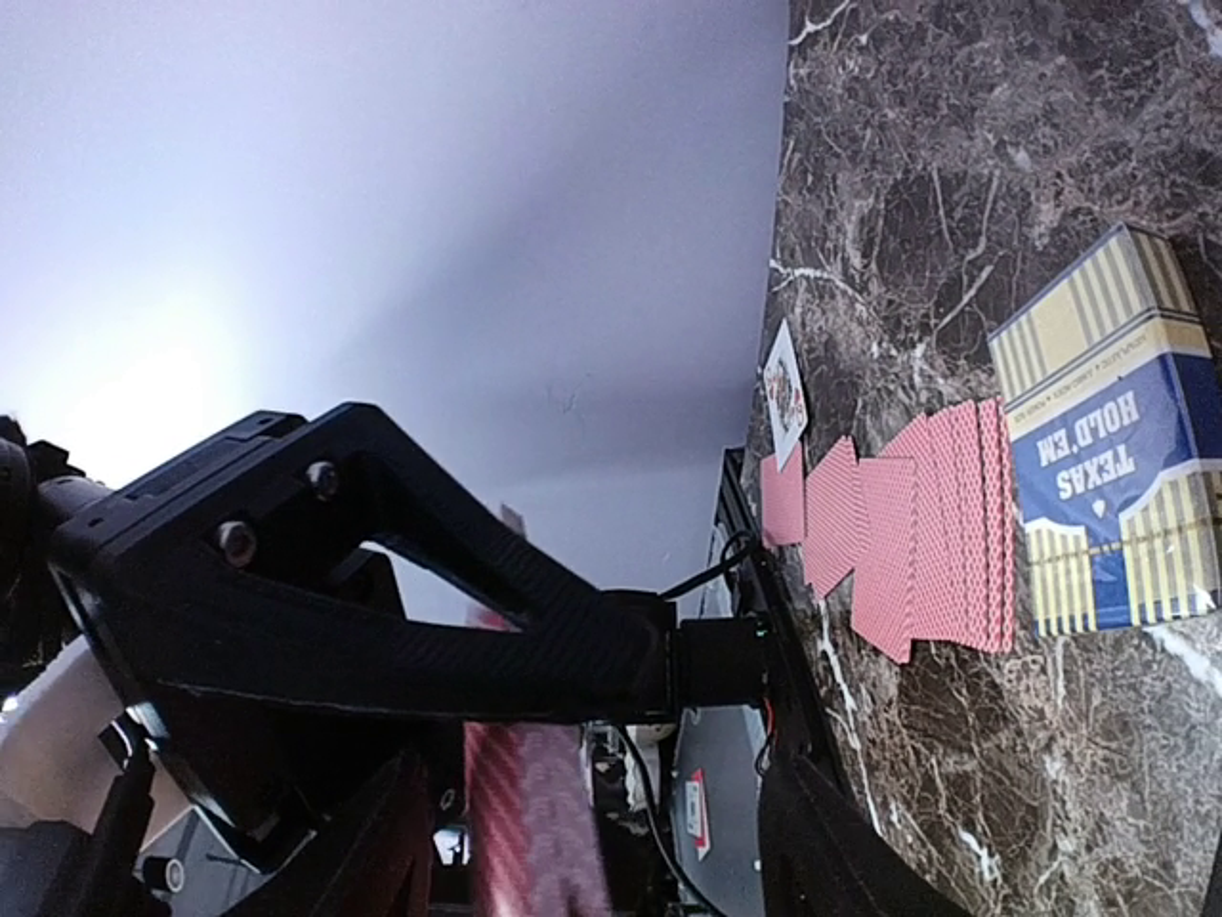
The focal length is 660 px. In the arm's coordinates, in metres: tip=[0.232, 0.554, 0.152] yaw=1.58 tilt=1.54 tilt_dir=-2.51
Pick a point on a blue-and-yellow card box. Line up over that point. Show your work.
Blue-and-yellow card box: pixel (1104, 363)
Going straight down, the gripper lands at: (596, 791)
Error right in the image: about 0.017 m
Error up in the image: about 0.079 m
Image right, in the arm's axes = (cos(yaw), sin(yaw)) = (cos(1.58), sin(1.58)) = (-0.009, 1.000)
Image up, in the arm's axes = (-sin(yaw), cos(yaw)) = (-1.000, -0.009)
Move = error right * image right + error up * image up = 0.017 * (-0.009, 1.000) + 0.079 * (-1.000, -0.009) = (-0.079, 0.016) m
Goal = tip + move = (0.232, 0.554) + (-0.079, 0.016) = (0.153, 0.570) m
Length of the move = sqrt((-0.079)^2 + 0.016^2) = 0.081 m
Lined up before the move (within 0.02 m)? 0.081 >= 0.02, so no
